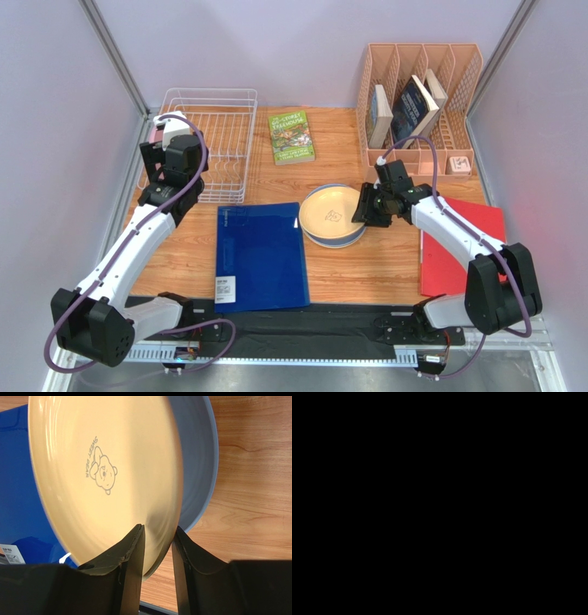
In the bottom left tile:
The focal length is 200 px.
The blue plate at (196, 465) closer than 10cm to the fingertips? Yes.
